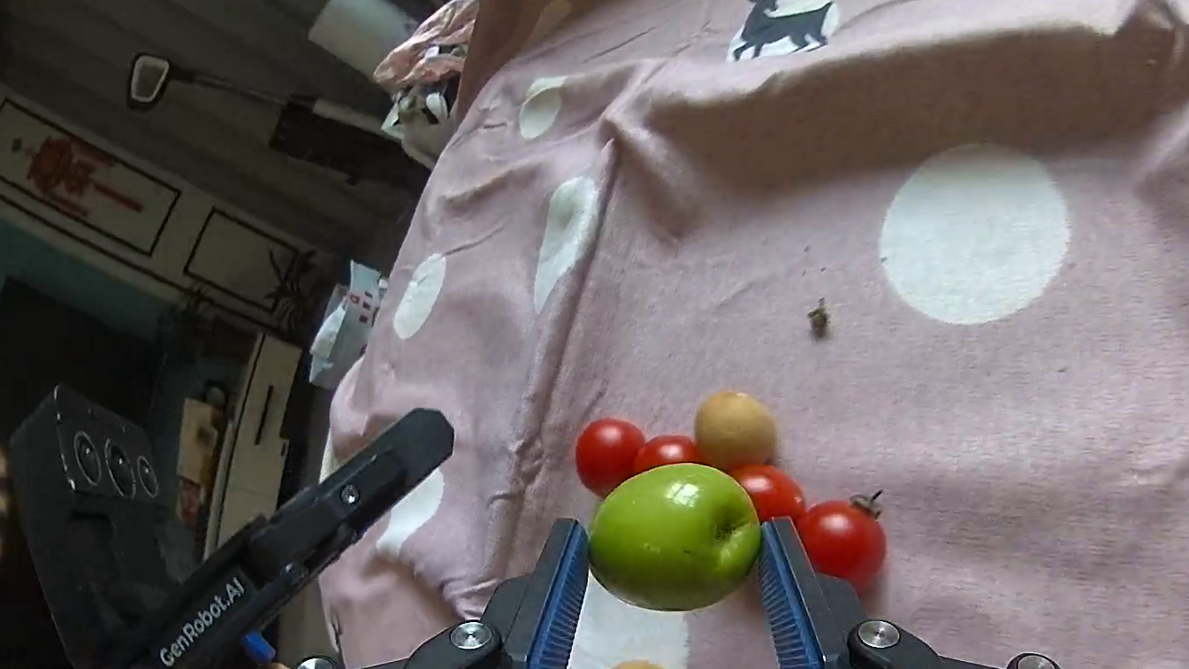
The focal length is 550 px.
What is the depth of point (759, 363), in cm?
19.1
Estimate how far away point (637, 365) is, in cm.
22.6
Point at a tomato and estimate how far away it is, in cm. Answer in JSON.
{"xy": [605, 449], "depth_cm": 19.3}
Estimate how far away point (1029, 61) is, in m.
0.13
